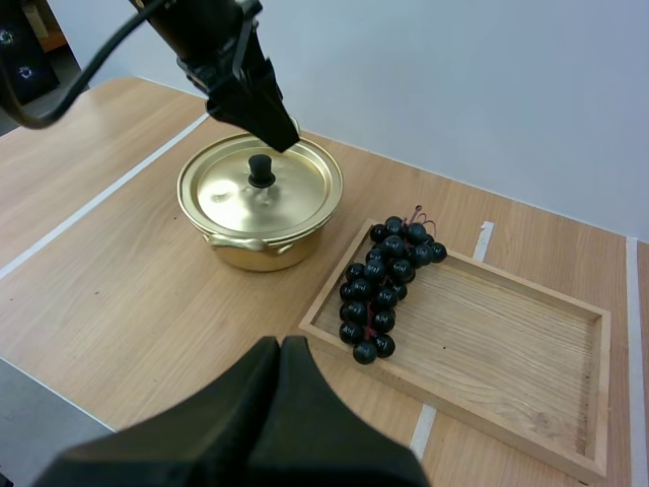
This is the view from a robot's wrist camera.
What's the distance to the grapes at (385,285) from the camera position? 372 millimeters.
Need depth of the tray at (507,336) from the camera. 380 millimeters.
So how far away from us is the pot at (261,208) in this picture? 387 millimeters.
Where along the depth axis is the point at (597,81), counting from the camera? 390 millimeters.
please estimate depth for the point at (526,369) 358 millimeters.
